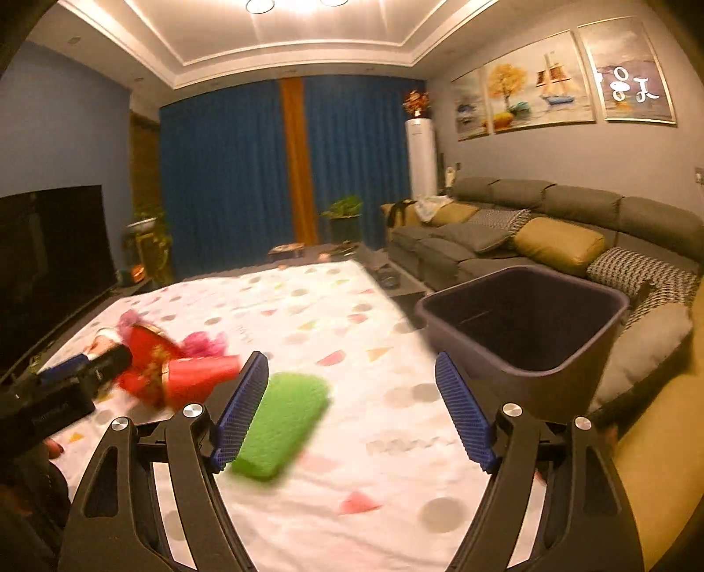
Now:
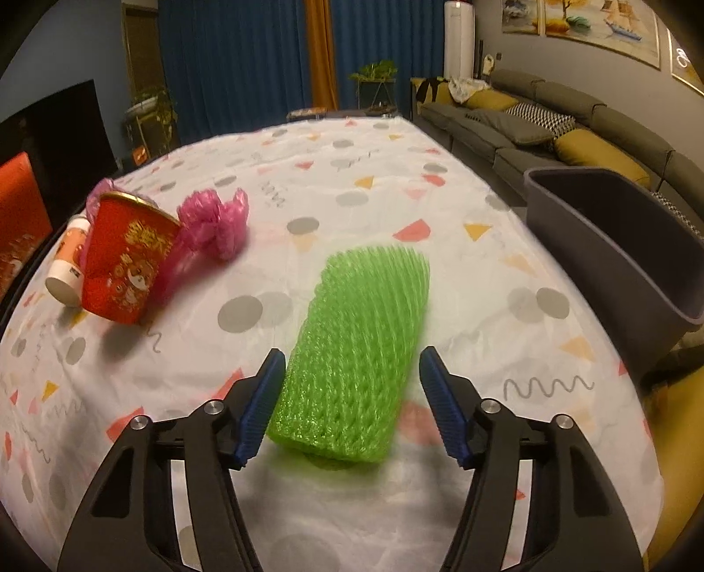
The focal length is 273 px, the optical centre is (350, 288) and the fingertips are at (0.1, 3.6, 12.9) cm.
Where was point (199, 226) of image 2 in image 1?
[195, 354]
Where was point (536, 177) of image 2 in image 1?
[428, 303]
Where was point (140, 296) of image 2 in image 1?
[158, 388]
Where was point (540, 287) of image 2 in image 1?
[417, 384]
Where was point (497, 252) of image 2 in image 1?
[388, 365]
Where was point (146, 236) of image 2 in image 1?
[164, 355]
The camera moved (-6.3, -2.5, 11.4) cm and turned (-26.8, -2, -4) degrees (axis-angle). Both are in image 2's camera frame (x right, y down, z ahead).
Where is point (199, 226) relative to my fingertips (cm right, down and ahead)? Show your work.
Same point in image 1: (195, 354)
Lens distortion: too large to triangulate
Depth ≈ 17.4 cm
Right of the camera ≈ -11.1 cm
Down from the camera ≈ -4.5 cm
Offset = (right, down, depth) - fingertips = (-11.1, -4.5, 17.4) - (0.1, 3.6, 12.9) = (-11.2, -8.1, 4.5) cm
Is that point where the fingertips would close? no
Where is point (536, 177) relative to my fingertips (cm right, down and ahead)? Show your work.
Same point in image 1: (428, 303)
Lens distortion: too large to triangulate
Depth ≈ 21.8 cm
Right of the camera ≈ 19.4 cm
Down from the camera ≈ -11.5 cm
Offset = (right, down, depth) - fingertips = (19.4, -11.5, 21.8) - (0.1, 3.6, 12.9) = (19.3, -15.1, 8.9) cm
Is that point where the fingertips would close? no
